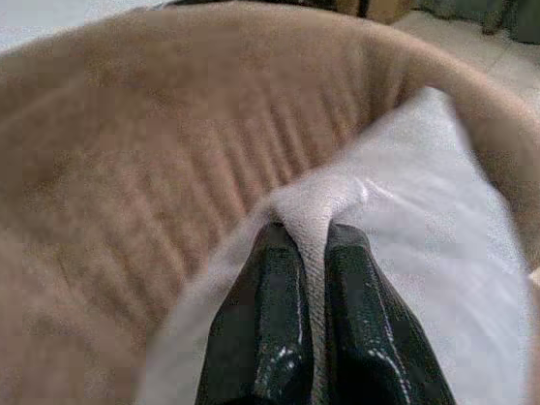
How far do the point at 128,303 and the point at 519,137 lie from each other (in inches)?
19.76

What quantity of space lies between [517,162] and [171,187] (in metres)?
0.426

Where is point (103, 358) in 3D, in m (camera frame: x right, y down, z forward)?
(-0.152, 0.142, 0.363)

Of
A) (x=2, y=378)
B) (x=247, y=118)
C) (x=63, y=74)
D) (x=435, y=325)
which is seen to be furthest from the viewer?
(x=247, y=118)

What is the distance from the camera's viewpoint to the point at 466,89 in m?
0.508

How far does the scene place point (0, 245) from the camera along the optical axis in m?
0.311

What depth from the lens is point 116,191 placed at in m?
0.376

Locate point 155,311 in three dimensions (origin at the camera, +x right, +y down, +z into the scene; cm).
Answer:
(-12.0, 11.4, 41.6)

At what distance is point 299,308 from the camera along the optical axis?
67 mm

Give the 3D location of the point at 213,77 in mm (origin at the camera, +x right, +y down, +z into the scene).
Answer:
(-63, -138, 437)

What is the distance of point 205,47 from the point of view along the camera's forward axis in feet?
1.459

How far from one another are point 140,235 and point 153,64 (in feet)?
0.587

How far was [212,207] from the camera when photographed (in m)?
0.442

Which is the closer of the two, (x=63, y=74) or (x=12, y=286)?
(x=12, y=286)

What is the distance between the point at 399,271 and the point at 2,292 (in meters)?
0.308

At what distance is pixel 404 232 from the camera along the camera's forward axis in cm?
13.0

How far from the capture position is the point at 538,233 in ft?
1.722

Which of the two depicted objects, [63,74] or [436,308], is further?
[63,74]

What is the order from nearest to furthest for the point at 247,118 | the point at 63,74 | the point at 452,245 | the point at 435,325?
the point at 435,325 < the point at 452,245 < the point at 63,74 < the point at 247,118

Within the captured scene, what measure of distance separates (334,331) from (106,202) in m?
0.347

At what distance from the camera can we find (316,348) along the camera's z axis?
72mm
